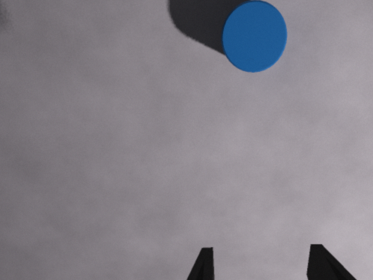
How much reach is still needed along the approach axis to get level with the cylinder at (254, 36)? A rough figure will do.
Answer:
0.12 meters.
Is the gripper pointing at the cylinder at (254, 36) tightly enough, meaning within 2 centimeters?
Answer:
No.
